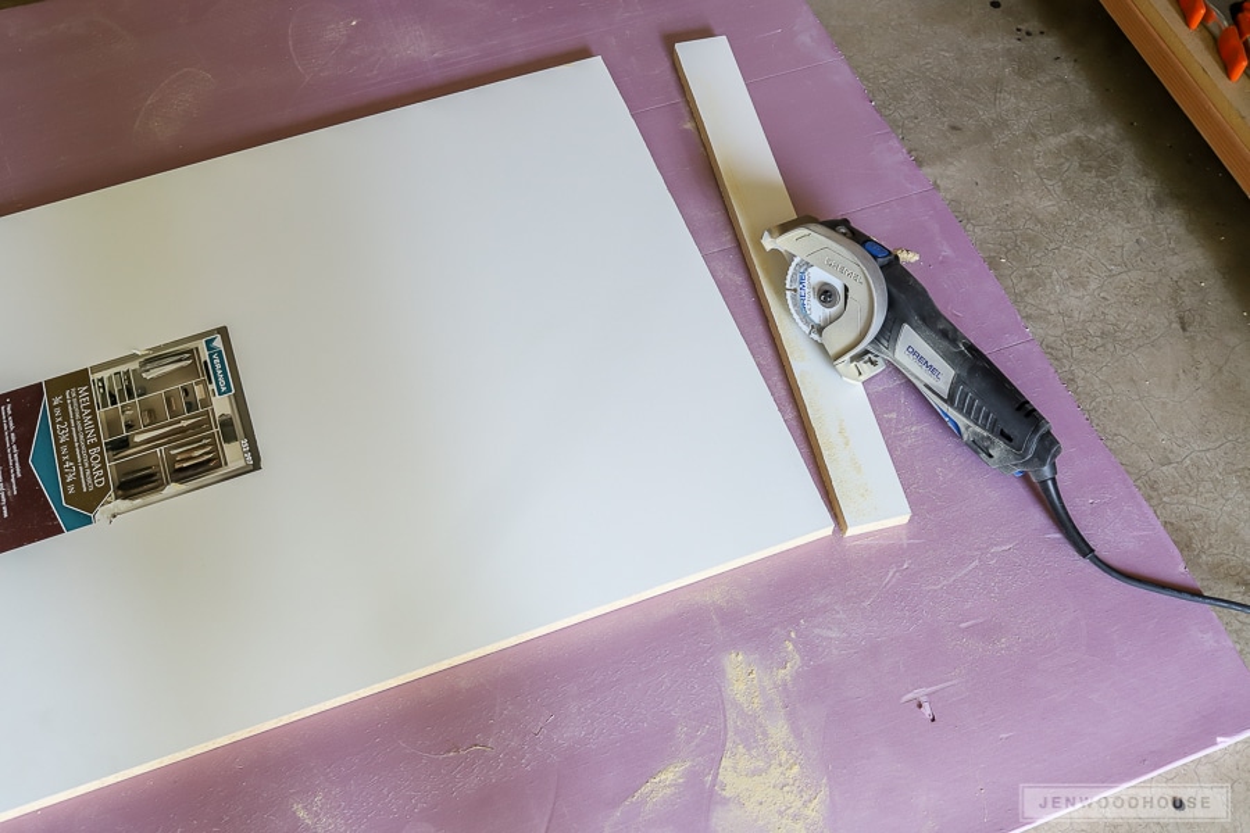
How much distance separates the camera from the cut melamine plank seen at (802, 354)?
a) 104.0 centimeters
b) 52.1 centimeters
a
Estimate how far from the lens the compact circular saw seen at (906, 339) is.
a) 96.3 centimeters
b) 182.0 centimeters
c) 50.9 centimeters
a
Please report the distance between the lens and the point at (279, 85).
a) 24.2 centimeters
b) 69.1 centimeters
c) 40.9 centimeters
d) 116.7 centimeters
d
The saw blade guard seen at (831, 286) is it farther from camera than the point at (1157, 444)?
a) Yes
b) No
b
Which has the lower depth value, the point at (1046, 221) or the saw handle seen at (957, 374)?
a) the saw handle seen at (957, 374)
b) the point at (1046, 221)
a
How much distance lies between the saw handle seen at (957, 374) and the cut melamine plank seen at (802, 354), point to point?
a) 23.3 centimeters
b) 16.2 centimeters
b
